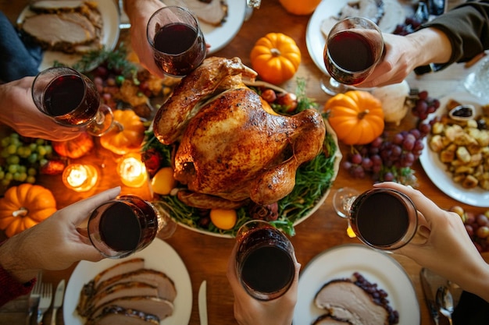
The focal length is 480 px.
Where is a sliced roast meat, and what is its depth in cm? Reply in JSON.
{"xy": [138, 305], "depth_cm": 88.1}
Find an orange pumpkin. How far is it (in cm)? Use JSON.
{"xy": [355, 117], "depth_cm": 93.7}
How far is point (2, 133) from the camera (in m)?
0.969
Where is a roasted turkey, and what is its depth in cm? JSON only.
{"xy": [233, 138], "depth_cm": 77.8}
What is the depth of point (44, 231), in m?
0.752
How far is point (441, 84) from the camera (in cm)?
102.4
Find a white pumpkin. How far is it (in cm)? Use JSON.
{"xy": [393, 100], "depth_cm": 96.6}
